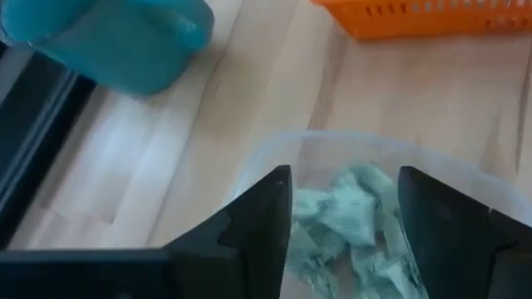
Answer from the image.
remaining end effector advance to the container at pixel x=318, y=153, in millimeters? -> I'd say 109 millimeters.
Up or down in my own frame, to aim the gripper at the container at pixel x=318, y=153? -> Go down.
